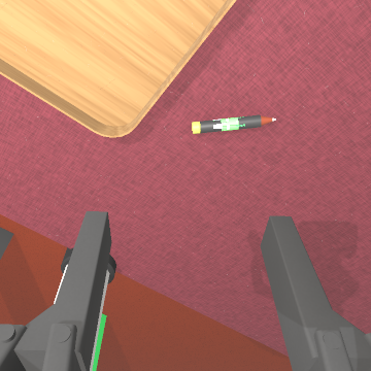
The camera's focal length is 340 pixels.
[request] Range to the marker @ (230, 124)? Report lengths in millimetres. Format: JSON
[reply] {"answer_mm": 390}
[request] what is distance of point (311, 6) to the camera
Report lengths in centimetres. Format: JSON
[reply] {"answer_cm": 33}
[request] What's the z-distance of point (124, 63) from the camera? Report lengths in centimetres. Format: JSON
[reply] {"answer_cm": 35}
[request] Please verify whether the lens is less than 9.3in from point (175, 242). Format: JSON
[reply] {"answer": false}
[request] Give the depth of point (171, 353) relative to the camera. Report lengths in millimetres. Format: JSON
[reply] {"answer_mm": 2102}
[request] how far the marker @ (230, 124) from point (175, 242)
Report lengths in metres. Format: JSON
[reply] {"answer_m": 0.23}
